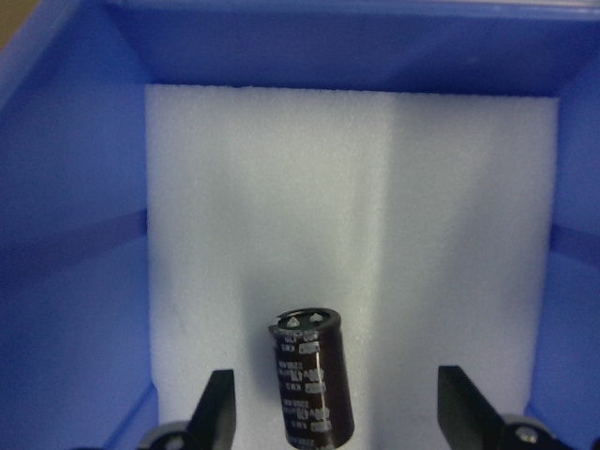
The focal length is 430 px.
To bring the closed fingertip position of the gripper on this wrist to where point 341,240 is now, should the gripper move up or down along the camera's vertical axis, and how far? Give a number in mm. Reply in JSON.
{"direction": "up", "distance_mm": 52}

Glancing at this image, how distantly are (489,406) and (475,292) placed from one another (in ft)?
0.29

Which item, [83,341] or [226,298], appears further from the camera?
[226,298]

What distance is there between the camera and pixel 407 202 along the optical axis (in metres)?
0.20

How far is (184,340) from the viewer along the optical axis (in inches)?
8.37

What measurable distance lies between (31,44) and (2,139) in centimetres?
3.1

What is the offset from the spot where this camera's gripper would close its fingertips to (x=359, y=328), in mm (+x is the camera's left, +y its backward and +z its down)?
(-15, -48, -9)

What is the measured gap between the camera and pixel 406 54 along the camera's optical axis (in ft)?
0.55

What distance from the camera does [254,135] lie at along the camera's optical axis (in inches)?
7.81

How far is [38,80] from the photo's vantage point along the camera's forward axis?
13.1 cm

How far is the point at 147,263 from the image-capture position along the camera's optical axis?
8.20 inches

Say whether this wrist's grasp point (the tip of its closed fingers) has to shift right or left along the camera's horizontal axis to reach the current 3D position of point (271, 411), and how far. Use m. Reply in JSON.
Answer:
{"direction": "left", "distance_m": 0.028}

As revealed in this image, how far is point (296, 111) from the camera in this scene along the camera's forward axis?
19.6 centimetres

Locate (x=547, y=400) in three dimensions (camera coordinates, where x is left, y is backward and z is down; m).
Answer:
(-0.110, -0.196, 0.081)

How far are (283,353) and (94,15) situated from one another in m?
0.15

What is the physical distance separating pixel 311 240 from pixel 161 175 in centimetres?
7.6

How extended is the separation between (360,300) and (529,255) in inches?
3.15

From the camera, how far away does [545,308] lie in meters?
0.20

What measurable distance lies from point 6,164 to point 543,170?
0.20 metres

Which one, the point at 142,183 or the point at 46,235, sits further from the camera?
the point at 142,183

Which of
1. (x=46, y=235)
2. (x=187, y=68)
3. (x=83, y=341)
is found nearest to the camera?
(x=46, y=235)

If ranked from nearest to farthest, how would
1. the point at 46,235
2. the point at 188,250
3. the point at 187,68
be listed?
1. the point at 46,235
2. the point at 187,68
3. the point at 188,250

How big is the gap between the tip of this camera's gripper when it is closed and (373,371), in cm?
5.6

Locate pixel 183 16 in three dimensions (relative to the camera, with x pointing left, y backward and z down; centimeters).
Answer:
(4.2, -15.0, -7.1)

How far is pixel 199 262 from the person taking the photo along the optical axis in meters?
0.21

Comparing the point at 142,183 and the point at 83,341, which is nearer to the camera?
the point at 83,341

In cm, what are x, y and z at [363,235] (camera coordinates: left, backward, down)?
(-2.7, -20.2, 0.6)
